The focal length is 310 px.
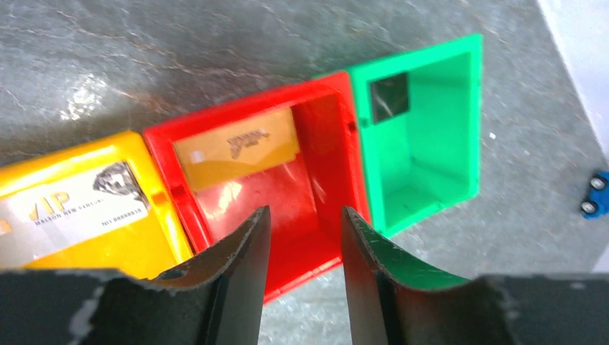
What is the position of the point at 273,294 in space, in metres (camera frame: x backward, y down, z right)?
(-0.258, 0.100, -0.030)

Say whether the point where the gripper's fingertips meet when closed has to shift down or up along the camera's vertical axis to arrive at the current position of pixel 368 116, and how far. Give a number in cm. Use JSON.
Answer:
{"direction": "up", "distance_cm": 5.6}

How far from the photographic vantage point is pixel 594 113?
50.4 cm

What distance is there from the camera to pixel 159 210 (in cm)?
16.2

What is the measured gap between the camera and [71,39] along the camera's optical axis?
185 mm

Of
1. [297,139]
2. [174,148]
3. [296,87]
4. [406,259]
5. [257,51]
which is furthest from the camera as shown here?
[297,139]

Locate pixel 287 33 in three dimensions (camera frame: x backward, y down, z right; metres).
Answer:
(-0.243, -0.110, -0.017)

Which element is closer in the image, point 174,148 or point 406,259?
point 406,259

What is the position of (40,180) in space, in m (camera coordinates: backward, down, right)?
(-0.135, 0.003, -0.118)

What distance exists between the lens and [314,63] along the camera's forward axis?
0.854ft

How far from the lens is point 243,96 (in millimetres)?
242

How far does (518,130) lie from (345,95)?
1.173 ft

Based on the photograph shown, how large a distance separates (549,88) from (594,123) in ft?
0.57

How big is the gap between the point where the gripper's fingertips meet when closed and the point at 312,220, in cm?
15.5

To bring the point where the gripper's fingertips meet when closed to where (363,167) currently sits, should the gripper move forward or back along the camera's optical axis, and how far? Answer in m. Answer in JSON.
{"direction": "forward", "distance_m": 0.069}

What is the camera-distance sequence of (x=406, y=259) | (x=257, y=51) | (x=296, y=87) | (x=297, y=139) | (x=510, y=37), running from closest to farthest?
1. (x=406, y=259)
2. (x=296, y=87)
3. (x=257, y=51)
4. (x=297, y=139)
5. (x=510, y=37)

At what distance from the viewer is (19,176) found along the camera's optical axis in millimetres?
133

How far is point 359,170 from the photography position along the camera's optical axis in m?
0.21

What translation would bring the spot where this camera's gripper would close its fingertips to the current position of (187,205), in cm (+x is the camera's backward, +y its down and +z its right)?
(-1.8, -0.1, -6.4)

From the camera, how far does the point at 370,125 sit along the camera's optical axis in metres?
0.21

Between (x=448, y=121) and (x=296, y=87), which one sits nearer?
(x=296, y=87)

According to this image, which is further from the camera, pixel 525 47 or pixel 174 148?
pixel 525 47

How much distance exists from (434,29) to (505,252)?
0.40 meters

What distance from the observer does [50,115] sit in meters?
0.19

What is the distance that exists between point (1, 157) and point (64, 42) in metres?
0.08

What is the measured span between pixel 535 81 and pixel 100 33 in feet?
1.59

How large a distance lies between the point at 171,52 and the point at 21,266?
0.17 m
